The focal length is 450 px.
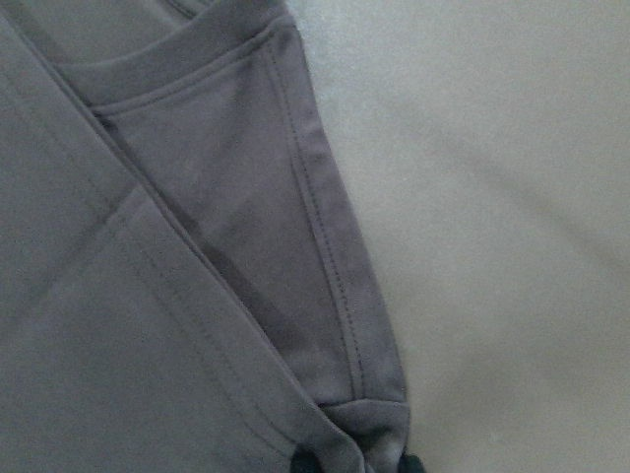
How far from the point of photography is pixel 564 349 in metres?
0.144

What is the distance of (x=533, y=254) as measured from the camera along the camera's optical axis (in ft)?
0.483

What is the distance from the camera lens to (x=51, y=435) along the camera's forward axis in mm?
166

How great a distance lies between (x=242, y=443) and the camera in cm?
15.4

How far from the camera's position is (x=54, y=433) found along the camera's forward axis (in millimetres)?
166

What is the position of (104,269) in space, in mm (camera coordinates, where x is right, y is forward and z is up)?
(-79, 169, -13)

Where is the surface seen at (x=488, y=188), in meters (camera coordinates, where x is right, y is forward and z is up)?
(0.057, 0.150, 0.015)

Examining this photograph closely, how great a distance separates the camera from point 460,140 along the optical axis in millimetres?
153

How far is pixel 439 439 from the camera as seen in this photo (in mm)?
147

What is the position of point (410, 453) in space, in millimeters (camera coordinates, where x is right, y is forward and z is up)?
(31, 147, -71)

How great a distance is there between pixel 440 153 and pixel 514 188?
27mm

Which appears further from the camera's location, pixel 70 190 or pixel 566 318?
pixel 70 190

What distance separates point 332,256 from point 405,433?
6.2 cm

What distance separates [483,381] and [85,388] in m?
0.141

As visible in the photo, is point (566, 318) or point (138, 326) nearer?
point (566, 318)

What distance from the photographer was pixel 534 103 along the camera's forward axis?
0.493 ft

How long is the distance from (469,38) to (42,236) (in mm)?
171

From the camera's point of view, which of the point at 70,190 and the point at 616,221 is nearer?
the point at 616,221

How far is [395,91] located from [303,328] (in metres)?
0.088

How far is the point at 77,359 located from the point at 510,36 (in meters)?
0.192

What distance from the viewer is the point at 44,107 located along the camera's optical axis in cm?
17.5
